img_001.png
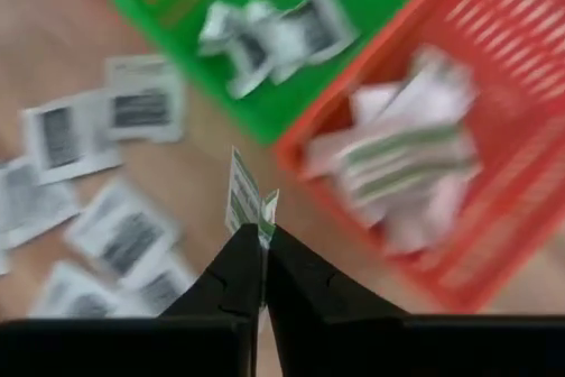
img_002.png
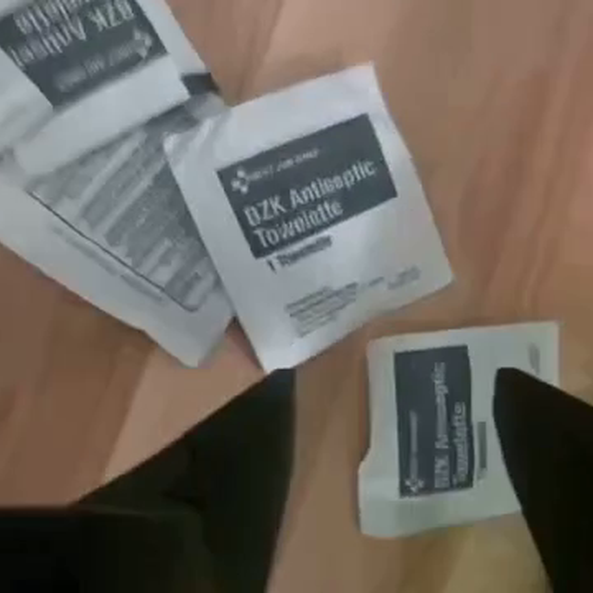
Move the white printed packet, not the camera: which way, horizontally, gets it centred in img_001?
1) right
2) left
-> 1
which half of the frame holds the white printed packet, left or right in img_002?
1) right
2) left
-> 1
